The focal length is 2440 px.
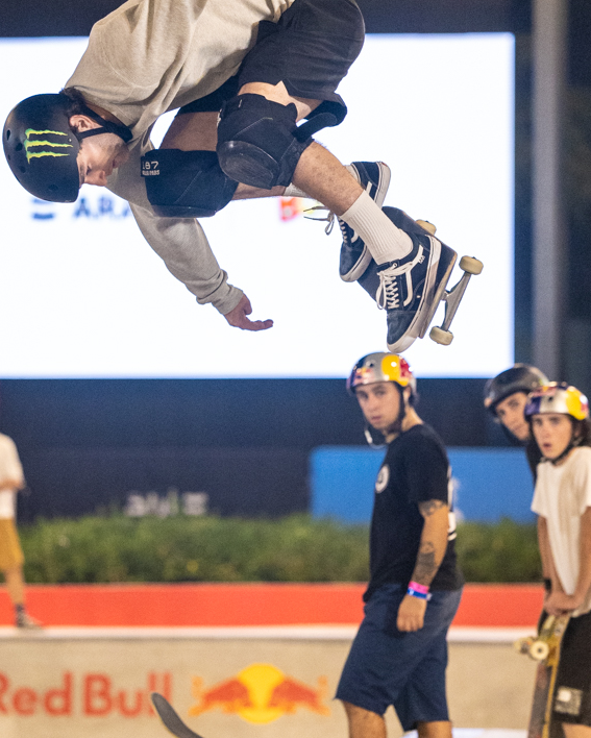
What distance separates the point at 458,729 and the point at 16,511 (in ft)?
37.6

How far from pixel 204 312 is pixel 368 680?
38.6 ft

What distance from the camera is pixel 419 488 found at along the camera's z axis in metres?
10.1

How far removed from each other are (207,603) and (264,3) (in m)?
13.0

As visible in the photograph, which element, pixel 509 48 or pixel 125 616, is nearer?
pixel 125 616

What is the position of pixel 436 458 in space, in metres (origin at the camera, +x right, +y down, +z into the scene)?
(0.58, 0.37, 10.14)

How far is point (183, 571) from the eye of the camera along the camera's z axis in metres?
19.7

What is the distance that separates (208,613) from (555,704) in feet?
27.5

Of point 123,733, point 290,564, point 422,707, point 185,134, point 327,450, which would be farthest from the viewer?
point 327,450

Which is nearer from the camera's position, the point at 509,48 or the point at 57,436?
the point at 509,48

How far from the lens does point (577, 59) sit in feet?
83.8

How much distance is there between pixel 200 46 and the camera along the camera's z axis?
5755mm

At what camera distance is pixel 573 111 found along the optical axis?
25326 mm

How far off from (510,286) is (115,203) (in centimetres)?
380

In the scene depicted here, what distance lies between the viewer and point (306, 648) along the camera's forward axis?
635 inches

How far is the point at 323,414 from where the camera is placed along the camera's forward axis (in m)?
26.1

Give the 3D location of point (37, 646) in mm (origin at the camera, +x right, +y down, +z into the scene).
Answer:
(-1735, 1865, 16319)

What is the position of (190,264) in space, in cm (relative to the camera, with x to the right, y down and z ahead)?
(-30, -30, 689)

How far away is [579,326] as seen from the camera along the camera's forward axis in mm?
25471

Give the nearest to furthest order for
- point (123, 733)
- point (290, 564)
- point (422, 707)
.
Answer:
point (422, 707) < point (123, 733) < point (290, 564)

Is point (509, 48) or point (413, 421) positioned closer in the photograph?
point (413, 421)

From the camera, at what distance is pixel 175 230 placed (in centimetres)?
670

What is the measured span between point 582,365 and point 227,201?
19.2m
